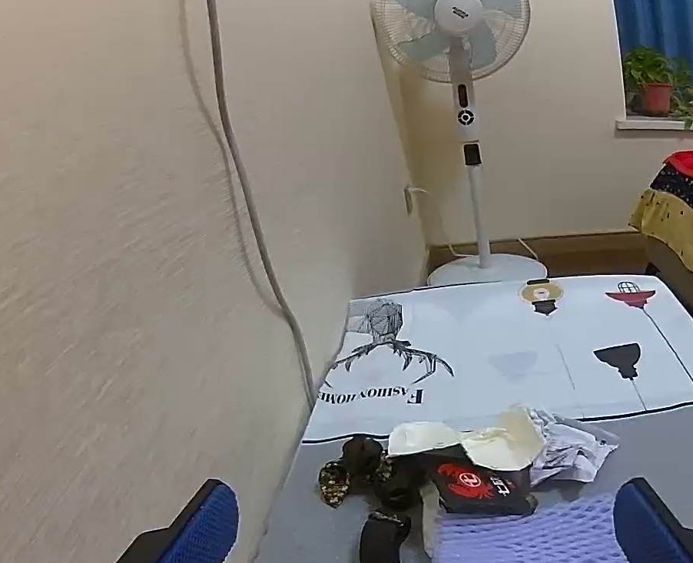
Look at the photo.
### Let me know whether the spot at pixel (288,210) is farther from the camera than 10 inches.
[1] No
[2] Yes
[2]

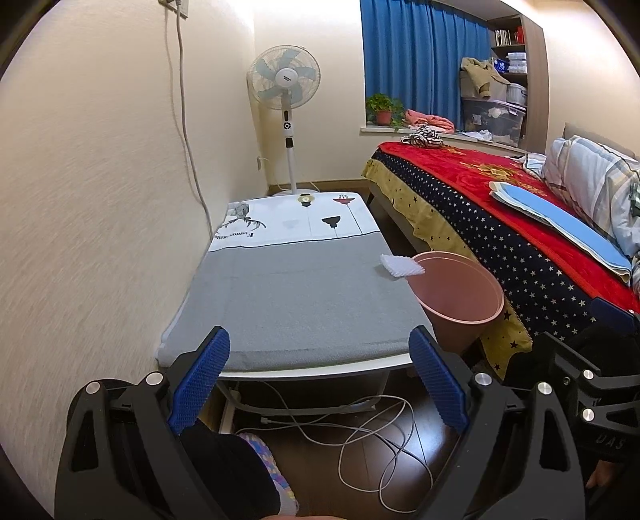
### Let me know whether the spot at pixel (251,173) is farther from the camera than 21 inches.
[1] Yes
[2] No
[1]

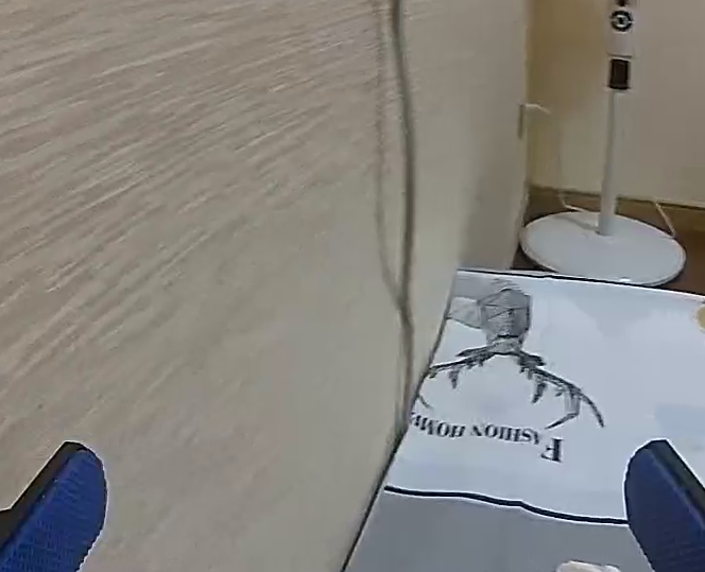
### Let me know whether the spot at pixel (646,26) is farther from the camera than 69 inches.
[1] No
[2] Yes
[1]

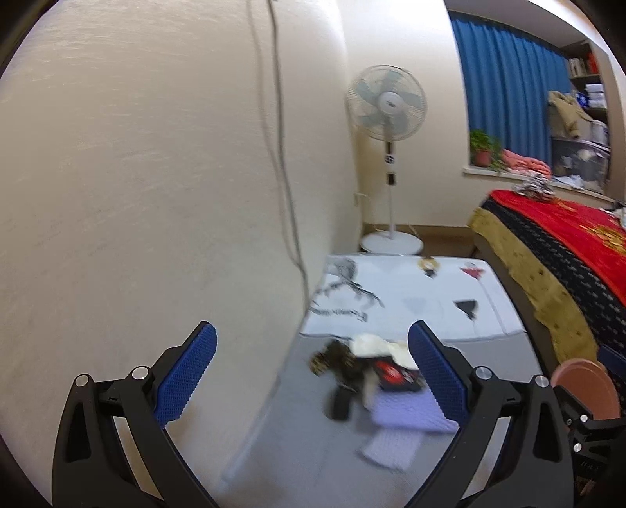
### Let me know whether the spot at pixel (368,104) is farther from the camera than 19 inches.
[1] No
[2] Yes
[2]

